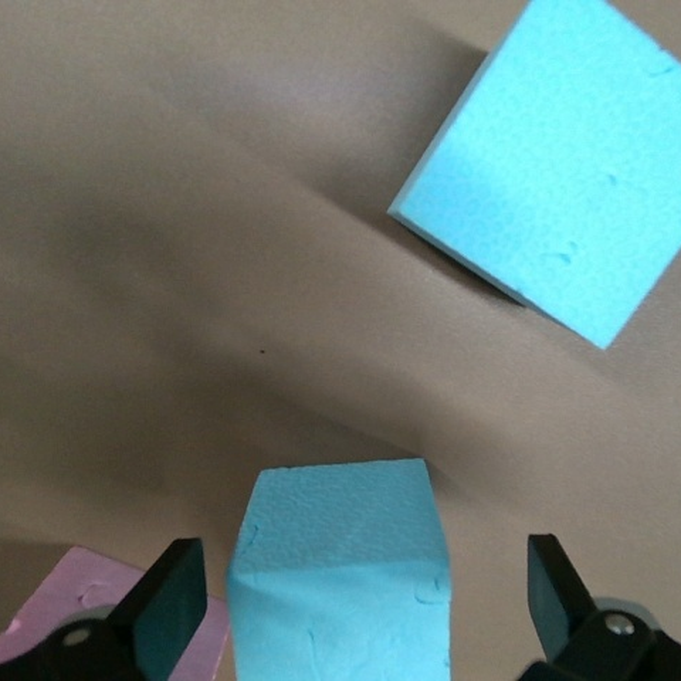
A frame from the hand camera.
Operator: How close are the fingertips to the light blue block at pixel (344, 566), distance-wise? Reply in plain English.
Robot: The gap between the jaw tips and the light blue block at pixel (344, 566) is about 1.0 in.
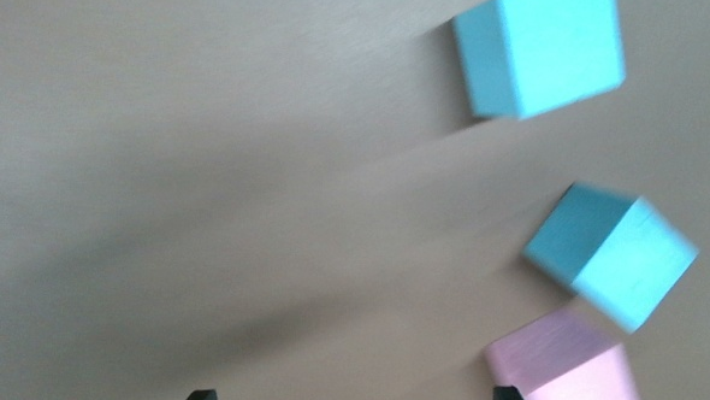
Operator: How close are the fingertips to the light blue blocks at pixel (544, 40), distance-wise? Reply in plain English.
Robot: The gap between the jaw tips and the light blue blocks at pixel (544, 40) is about 7.1 in.
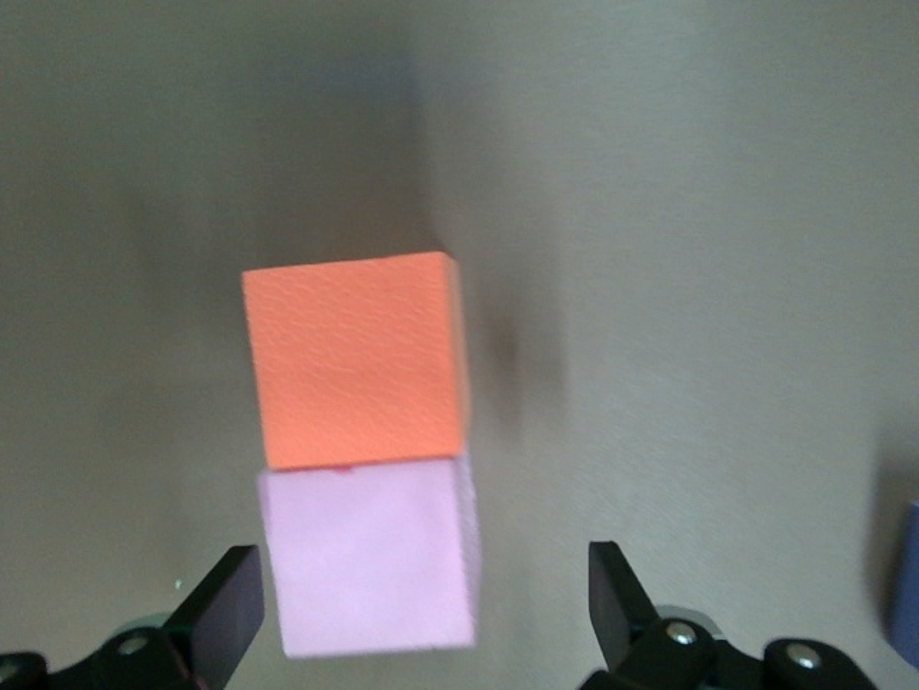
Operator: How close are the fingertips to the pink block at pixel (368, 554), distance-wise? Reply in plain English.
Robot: The gap between the jaw tips and the pink block at pixel (368, 554) is about 0.7 in.
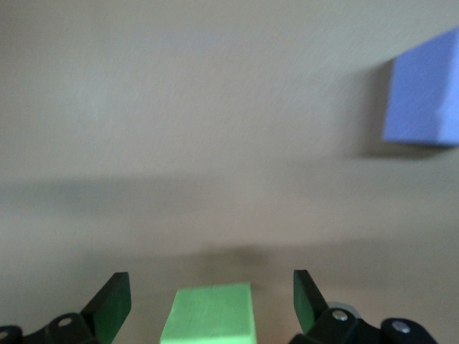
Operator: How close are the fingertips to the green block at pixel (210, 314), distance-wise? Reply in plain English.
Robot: The gap between the jaw tips and the green block at pixel (210, 314) is about 0.9 in.
